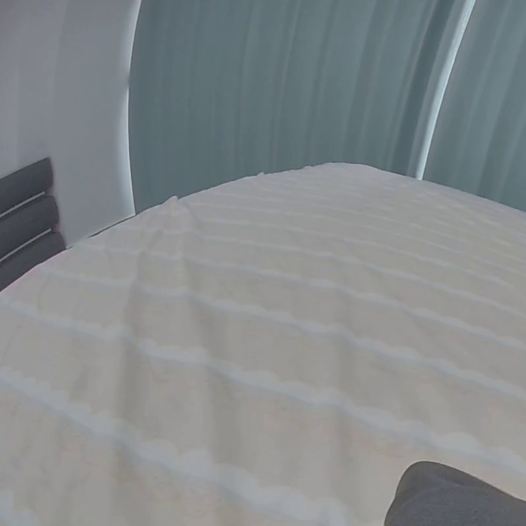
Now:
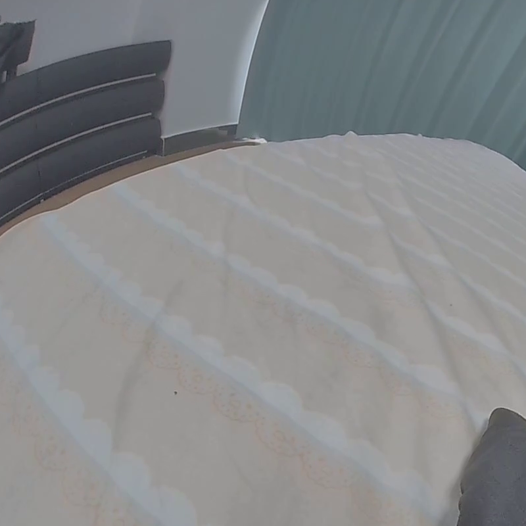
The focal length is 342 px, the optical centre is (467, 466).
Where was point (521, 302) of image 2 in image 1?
[276, 298]
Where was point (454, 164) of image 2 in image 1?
[288, 188]
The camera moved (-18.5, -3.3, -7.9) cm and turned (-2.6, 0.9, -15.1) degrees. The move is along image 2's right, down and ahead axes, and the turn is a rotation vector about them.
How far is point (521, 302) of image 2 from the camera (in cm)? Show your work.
Match in image 1: (276, 298)
Lens distortion: too large to triangulate
Depth by eye ≈ 33.4 cm
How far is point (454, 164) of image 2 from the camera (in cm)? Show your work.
Match in image 1: (288, 188)
Lens distortion: too large to triangulate
Depth by eye ≈ 58.3 cm
